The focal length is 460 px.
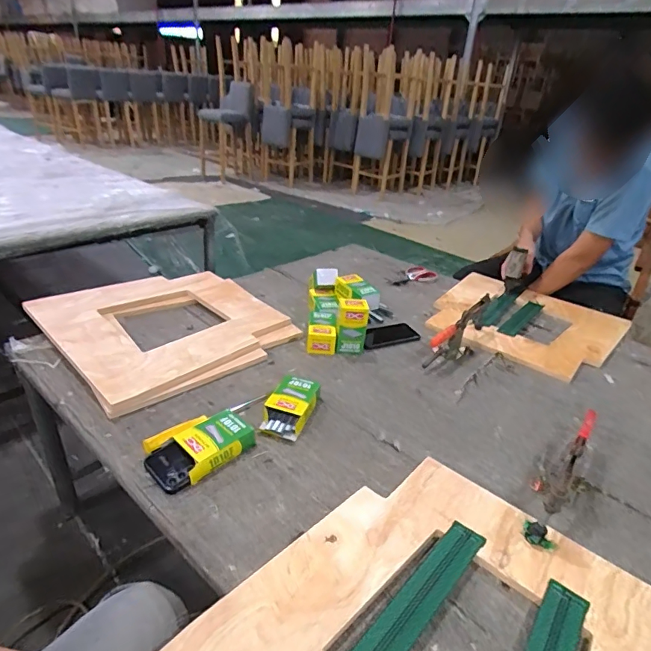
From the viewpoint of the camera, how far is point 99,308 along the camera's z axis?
1.11 m

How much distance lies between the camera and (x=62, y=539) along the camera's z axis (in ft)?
3.87

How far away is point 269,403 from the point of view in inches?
33.13

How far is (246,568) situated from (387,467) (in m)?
0.28

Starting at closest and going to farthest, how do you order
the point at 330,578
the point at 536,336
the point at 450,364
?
the point at 330,578
the point at 450,364
the point at 536,336

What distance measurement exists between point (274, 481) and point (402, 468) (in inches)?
8.37

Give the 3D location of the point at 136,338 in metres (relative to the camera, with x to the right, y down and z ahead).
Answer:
(-0.459, 0.031, 1.119)

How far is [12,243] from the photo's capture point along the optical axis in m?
1.28

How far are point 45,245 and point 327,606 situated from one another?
1.26 metres

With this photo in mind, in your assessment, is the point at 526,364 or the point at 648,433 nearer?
the point at 648,433

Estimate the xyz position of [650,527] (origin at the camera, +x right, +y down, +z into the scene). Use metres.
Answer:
(0.497, 0.310, 0.706)

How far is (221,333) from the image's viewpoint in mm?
1063

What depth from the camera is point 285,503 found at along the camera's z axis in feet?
2.27

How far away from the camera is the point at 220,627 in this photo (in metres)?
0.51

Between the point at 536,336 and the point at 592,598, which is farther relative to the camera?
the point at 536,336

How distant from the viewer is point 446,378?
1.03 meters

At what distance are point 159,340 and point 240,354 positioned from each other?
234 millimetres

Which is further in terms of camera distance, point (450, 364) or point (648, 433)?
point (450, 364)

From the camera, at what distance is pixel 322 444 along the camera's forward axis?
31.71 inches

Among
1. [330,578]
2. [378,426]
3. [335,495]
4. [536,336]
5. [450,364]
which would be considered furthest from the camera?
[536,336]

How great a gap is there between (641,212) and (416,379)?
2.864ft

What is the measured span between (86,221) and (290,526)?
128.8 cm

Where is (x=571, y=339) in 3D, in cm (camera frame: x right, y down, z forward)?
(64.7, 3.7, 121.2)
